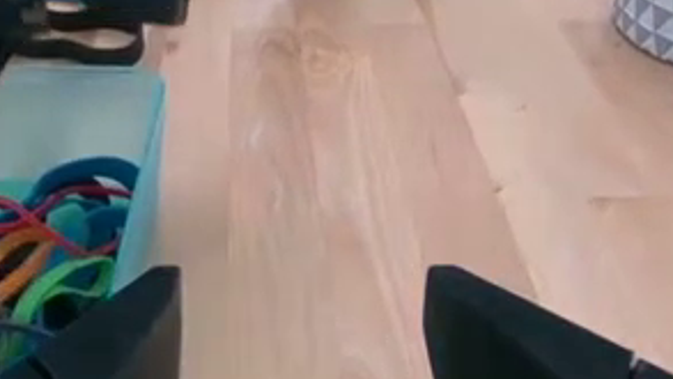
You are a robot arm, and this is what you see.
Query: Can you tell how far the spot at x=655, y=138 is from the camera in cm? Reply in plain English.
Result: The z-distance from the camera to the spot at x=655, y=138 is 45.6cm.
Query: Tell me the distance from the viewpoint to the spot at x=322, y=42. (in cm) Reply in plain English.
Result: The distance between the lens and the spot at x=322, y=42 is 51.6cm.
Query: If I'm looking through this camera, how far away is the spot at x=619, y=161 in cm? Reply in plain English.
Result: Relative to the camera, the spot at x=619, y=161 sits at a depth of 43.8cm.
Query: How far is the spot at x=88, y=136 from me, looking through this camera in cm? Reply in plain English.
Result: The image puts the spot at x=88, y=136 at a depth of 37.4cm.
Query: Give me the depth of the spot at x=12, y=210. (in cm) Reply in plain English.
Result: The depth at the spot at x=12, y=210 is 31.2cm.
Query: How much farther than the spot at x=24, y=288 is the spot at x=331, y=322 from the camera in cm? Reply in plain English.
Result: The additional distance from the camera to the spot at x=331, y=322, beyond the spot at x=24, y=288, is 4.4cm.
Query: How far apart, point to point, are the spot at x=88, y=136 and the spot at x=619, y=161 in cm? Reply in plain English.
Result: In the real scene, the spot at x=88, y=136 and the spot at x=619, y=161 are separated by 29.0cm, point to point.
